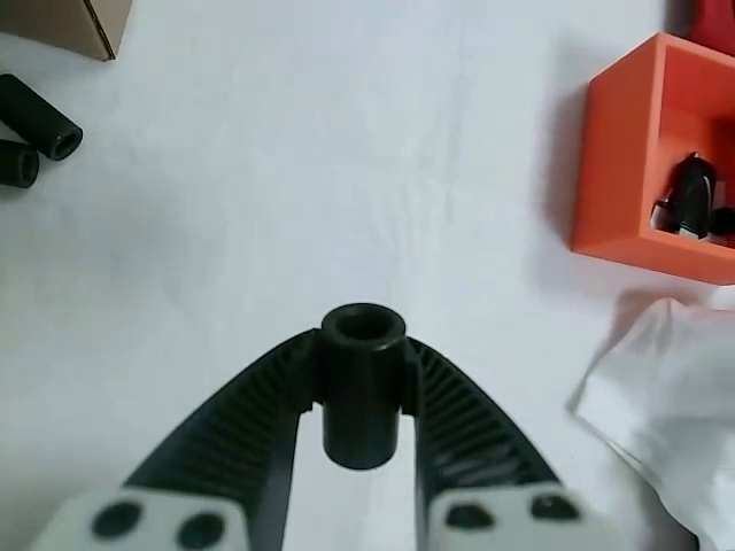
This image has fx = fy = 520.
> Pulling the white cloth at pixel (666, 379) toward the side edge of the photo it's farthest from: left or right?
Left
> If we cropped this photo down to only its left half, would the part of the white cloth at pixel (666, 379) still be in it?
No
